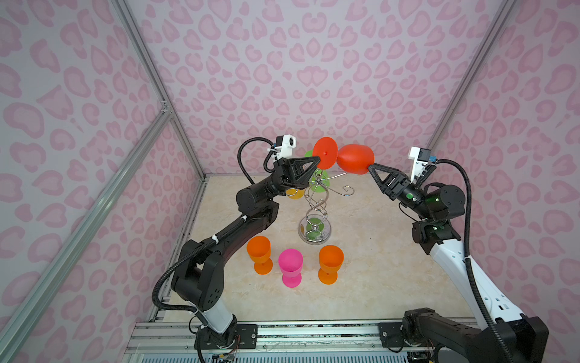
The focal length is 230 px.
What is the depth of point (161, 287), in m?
0.404
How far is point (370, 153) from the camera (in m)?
0.620
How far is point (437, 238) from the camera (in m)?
0.531
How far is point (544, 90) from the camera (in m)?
0.636
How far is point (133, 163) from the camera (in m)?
0.720
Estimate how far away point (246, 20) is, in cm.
75.2
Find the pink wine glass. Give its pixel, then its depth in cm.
(291, 268), 73.0 cm
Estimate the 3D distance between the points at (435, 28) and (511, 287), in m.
0.895
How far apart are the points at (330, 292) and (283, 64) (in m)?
0.877
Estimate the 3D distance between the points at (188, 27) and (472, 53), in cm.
100.2
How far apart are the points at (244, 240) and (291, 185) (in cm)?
17.9
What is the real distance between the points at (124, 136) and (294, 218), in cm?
69.8
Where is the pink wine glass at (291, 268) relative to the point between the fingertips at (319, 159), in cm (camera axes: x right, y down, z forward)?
-7.3, 32.3, 19.0
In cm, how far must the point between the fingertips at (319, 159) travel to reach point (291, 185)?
9.8
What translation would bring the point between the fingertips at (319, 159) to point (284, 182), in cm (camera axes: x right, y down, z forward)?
-8.5, 5.5, 0.1
